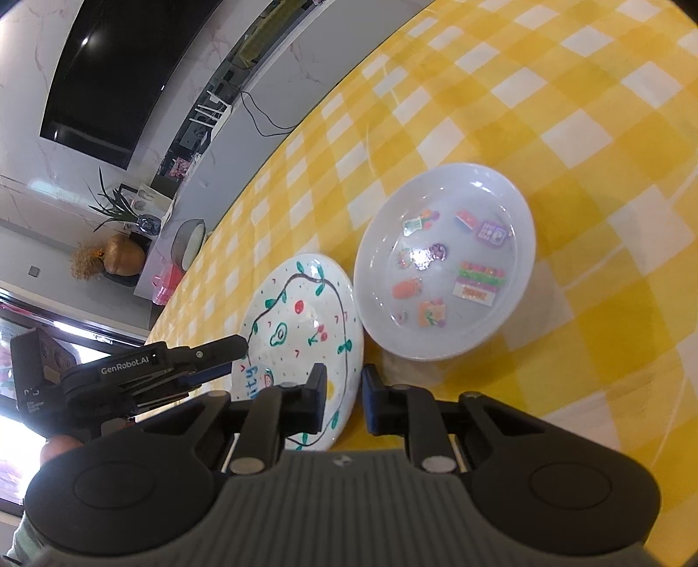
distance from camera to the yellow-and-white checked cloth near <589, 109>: 10.9 centimeters
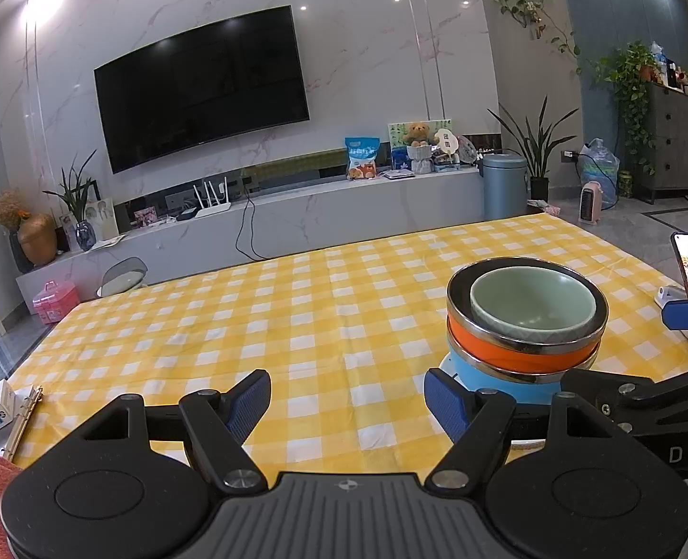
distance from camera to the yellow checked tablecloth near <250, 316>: 51.3 centimeters
